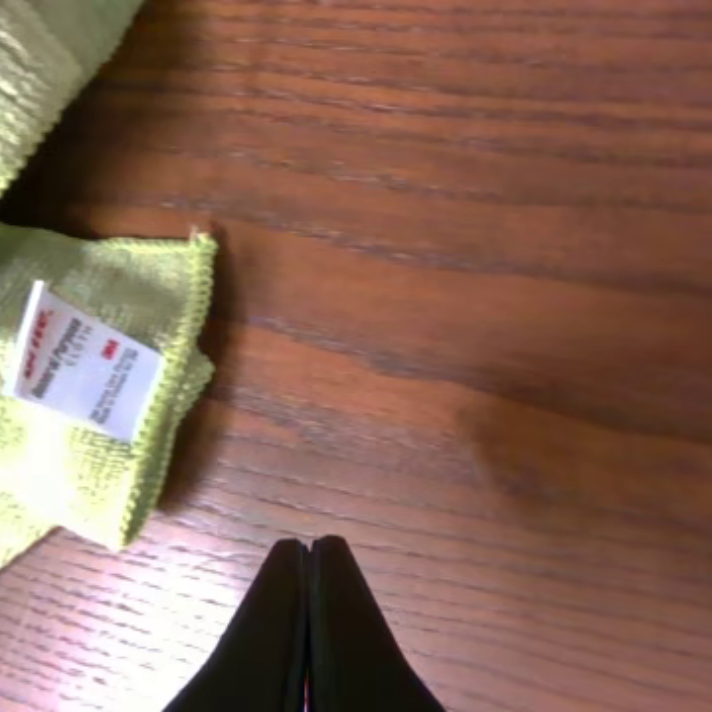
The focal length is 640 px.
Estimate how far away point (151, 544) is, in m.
0.16
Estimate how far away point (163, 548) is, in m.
0.16
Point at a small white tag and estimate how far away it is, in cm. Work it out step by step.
Pixel: (82, 368)
Endpoints: (62, 415), (100, 321)
Apparent span = sqrt((100 - 62)^2 + (415 - 321)^2) = 101 px
Real span ≈ 2.0 cm
Depth = focal length * real span / apparent span = 640 * 2.0 / 101 = 12.7 cm
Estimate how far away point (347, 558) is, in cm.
8.5
